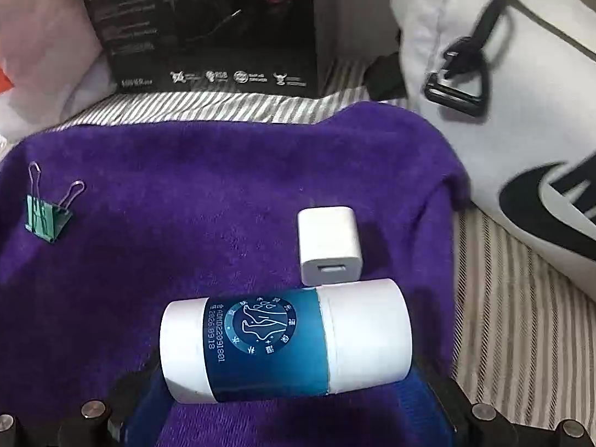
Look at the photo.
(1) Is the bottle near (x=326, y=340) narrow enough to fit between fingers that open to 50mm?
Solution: Yes
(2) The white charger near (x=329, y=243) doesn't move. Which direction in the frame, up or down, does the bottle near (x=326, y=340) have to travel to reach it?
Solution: Up
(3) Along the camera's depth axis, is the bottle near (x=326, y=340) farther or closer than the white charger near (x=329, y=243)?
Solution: Closer
